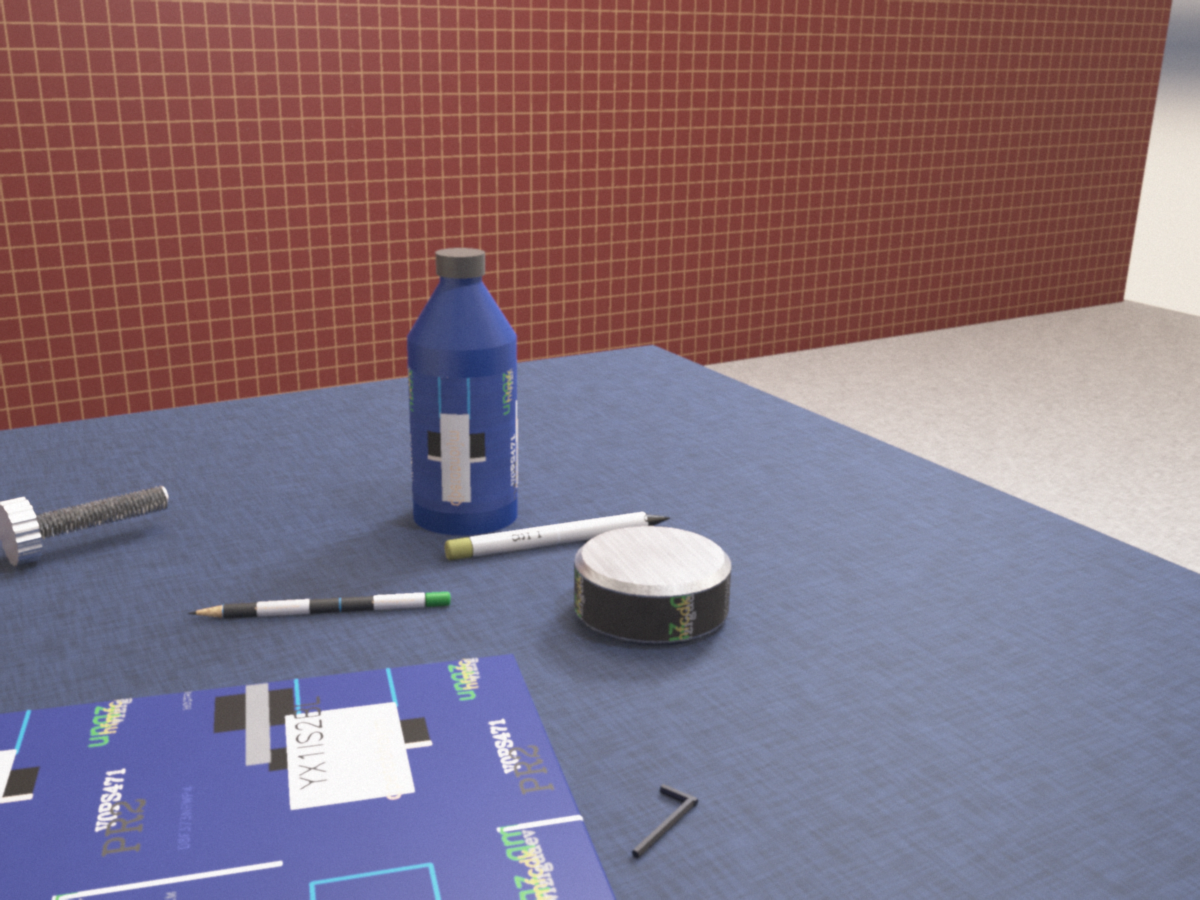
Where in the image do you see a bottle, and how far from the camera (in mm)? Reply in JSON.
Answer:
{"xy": [463, 404], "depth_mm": 737}

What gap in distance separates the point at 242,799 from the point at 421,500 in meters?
0.377

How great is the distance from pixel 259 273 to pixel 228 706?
3.003 m

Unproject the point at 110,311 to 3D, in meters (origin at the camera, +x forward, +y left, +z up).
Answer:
(3.127, 1.259, 0.356)

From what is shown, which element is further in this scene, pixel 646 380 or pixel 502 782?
pixel 646 380

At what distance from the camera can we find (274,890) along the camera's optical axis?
1.184 ft

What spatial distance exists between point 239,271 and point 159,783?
3032 mm

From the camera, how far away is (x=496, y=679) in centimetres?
47.9

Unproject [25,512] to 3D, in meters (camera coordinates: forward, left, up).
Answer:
(0.702, 0.332, -0.036)

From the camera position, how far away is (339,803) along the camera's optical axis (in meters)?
0.402

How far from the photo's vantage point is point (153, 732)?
43.9 cm

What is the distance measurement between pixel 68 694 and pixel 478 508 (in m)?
0.267

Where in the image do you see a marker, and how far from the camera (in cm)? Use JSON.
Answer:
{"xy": [545, 535], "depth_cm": 74.6}

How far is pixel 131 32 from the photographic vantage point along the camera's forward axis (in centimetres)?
296.2

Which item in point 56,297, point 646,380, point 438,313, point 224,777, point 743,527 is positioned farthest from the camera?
point 56,297

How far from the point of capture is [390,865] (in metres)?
0.373

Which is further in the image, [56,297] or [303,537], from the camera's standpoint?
[56,297]

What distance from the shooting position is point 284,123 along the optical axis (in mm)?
3216

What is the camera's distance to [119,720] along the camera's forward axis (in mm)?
446
